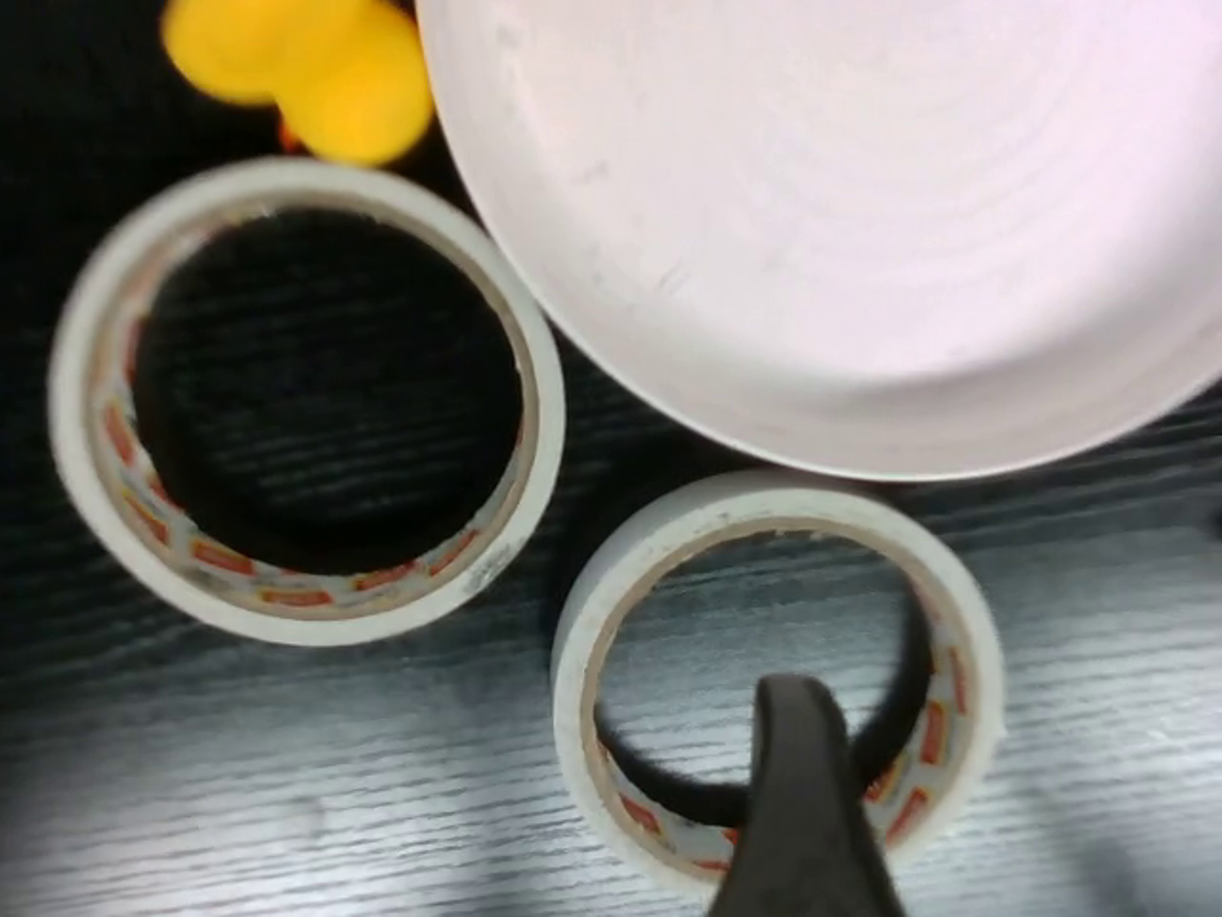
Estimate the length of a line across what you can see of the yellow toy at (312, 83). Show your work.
Physical span ~ 4.1 cm
Endpoints: (193, 83), (426, 83)
Apparent span = 426 - 193 = 233 px
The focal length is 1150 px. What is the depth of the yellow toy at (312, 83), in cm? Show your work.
Distance from the camera = focal length * physical span / apparent span = 1150 * 4.1 / 233 = 20.2 cm
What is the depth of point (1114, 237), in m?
0.243
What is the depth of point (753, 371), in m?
0.240
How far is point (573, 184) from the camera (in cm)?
23.0
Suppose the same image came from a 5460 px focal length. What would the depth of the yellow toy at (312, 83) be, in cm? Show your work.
Distance from the camera = focal length * physical span / apparent span = 5460 * 4.1 / 233 = 96.1 cm
